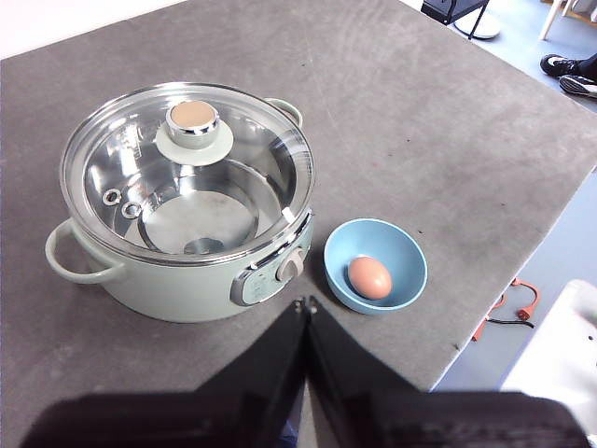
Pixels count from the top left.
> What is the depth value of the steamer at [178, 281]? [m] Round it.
~0.37 m
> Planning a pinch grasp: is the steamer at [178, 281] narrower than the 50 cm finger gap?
Yes
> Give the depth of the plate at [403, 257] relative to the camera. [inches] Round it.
~20 in
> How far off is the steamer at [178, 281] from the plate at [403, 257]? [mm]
~269 mm
